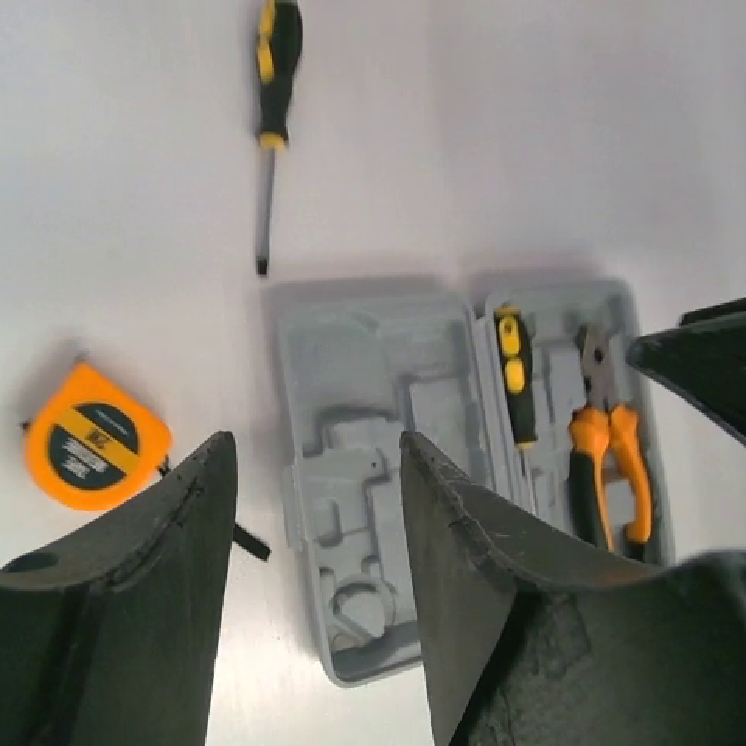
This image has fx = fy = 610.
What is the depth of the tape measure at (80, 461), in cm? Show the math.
Physical span ≈ 5.5 cm
Edges: (53, 496), (130, 399)
Span in the image = sqrt((130 - 53)^2 + (496 - 399)^2) = 124 px
Depth = focal length * physical span / span in the image = 610 * 5.5 / 124 = 27.1 cm
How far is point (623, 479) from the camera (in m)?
0.395
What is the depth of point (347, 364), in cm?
34.5
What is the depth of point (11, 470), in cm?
28.3
